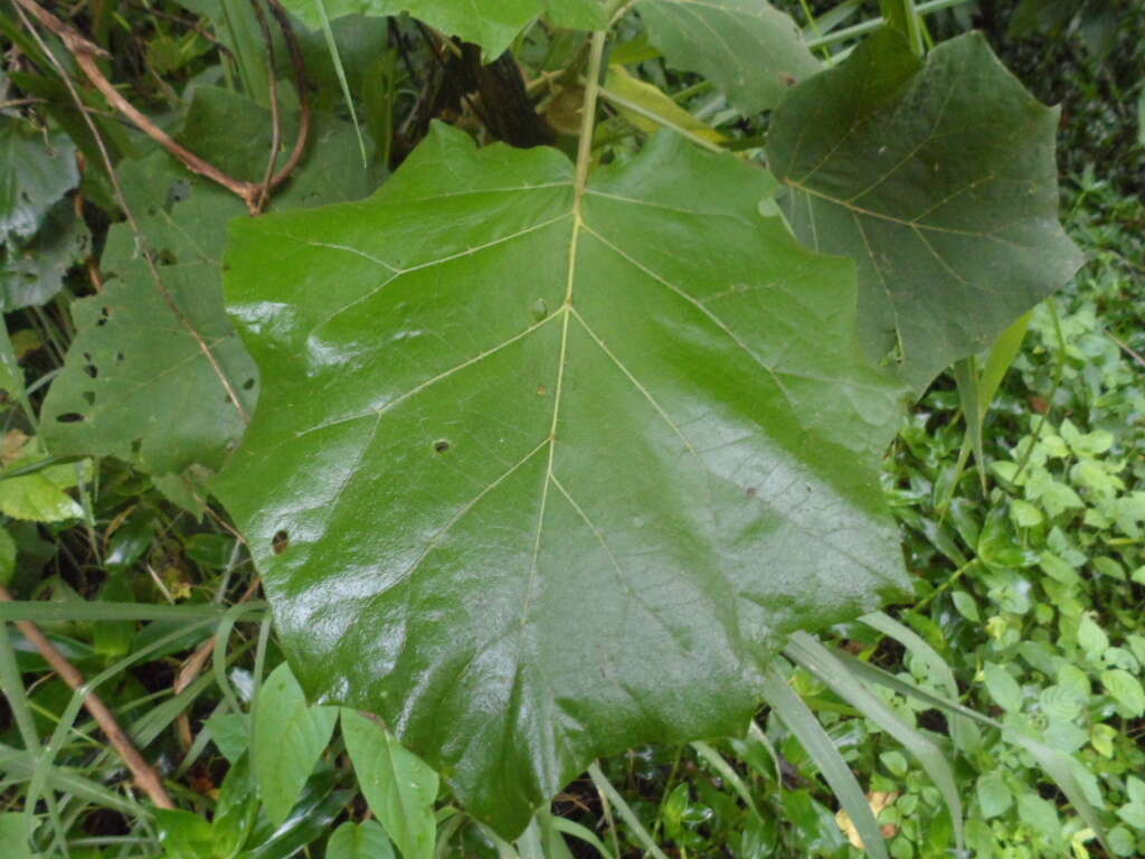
The leaf stem at (589, 111) measures 5 mm across.
Straight-line distance, the green grass blade at (1032, 746) to the leaf stem at (589, 111): 400 mm.
